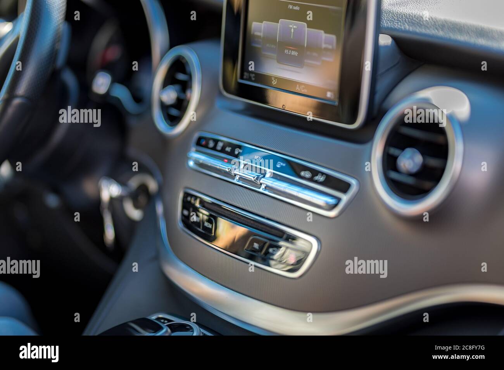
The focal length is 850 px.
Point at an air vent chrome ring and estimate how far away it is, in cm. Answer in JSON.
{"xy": [450, 161], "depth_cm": 73.7}
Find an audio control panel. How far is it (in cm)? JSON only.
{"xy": [273, 173], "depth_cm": 85.4}
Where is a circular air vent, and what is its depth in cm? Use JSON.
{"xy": [416, 157], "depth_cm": 75.6}
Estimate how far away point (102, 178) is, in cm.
111.9
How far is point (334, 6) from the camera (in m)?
0.779
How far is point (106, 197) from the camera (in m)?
1.099
